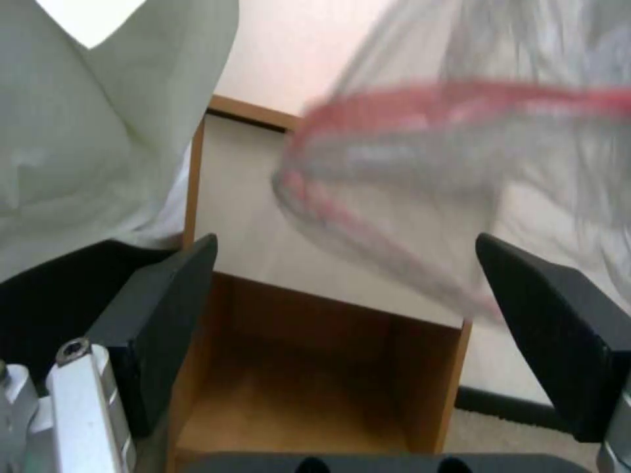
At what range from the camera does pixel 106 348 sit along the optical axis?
0.073m

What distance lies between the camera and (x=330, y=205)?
0.406m

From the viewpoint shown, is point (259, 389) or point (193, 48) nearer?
point (193, 48)

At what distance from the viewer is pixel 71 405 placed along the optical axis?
0.061 metres

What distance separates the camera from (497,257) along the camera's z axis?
0.112 metres

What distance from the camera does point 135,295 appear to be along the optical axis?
0.290 feet

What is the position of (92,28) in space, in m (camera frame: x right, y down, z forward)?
(-0.081, -0.057, 0.116)

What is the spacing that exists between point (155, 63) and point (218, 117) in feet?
0.513

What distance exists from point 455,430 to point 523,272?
2.611ft

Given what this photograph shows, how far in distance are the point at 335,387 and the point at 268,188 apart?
40.4 cm

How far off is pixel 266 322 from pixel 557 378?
687mm

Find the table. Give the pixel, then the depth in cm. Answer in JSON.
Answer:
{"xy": [315, 367], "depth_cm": 71.7}

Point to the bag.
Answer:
(427, 131)

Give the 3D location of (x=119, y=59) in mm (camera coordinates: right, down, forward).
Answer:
(-133, -90, 217)

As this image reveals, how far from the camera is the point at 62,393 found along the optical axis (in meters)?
0.063

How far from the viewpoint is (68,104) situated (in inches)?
8.09

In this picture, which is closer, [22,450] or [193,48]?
[22,450]

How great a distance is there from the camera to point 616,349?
70 mm

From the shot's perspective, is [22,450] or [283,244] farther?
[283,244]
